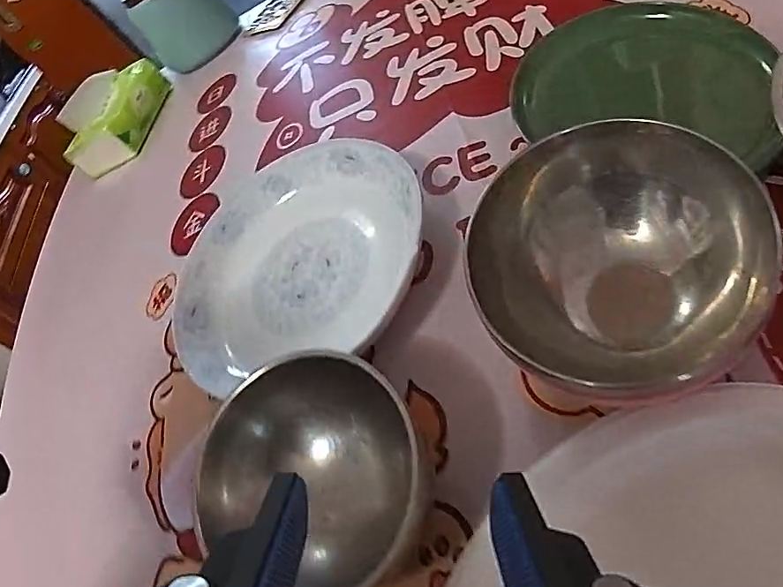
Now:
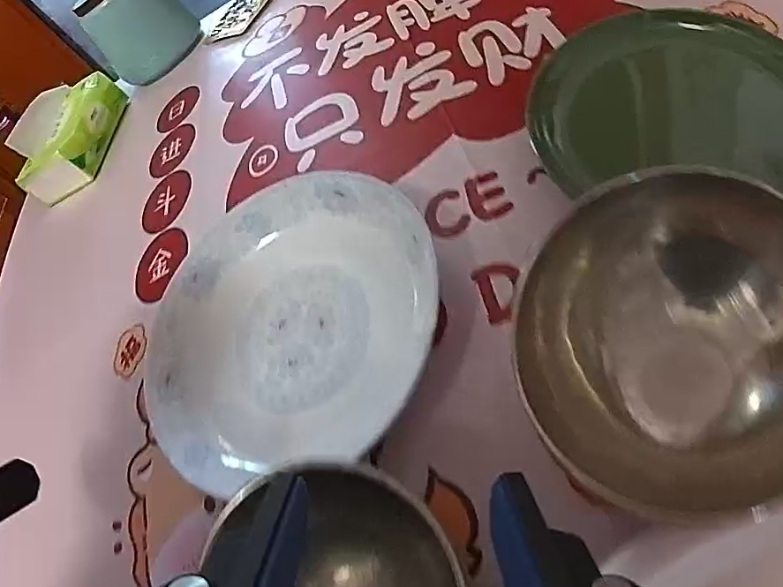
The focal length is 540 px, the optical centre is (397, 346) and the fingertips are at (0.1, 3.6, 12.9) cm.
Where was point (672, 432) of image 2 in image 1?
[608, 333]
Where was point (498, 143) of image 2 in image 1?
[489, 118]
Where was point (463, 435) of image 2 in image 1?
[436, 349]
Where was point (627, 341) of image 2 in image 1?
[569, 262]
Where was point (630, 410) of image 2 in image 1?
[572, 317]
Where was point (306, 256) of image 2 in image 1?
[319, 210]
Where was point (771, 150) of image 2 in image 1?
[724, 118]
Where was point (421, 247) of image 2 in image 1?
[412, 198]
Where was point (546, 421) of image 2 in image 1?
[498, 323]
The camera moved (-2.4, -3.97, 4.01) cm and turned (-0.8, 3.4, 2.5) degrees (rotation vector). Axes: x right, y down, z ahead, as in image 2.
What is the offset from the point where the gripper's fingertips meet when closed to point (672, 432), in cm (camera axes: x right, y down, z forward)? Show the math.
In image 1: (608, 333)
Lens distortion: too large to triangulate
Depth by eye: about 15.7 cm
Right of the camera: about 8.9 cm
Down from the camera: about 2.8 cm
Offset = (right, down, depth) - fingertips = (8.9, 2.8, 15.7) - (0.1, 3.6, 12.9) = (8.8, -0.8, 2.8) cm
Is that point where the fingertips would close? no
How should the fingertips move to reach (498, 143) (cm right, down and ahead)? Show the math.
In image 1: (489, 118)
Lens distortion: noticeable, but triangulation still works here
Without the rotation = (489, 118) rotated by (0.8, -3.4, -2.5) degrees = (447, 108)
Shift in x = 447 - 498 = -51 px
Pixels from centre = 447 - 397 = 50 px
Depth = (focal length * move right - pixels from centre * move ahead) / shift = (540 * (-2.4) - 50 * 4.01) / (-51) = (-1296 - 200.5) / (-51) = -1496.5 / (-51) = 29.3 cm
Right of the camera: about 5.8 cm
Down from the camera: about -11.8 cm
Offset = (right, down, depth) - fingertips = (5.8, -11.8, 29.3) - (0.1, 3.6, 12.9) = (5.7, -15.4, 16.4) cm
Is that point where the fingertips would close? no
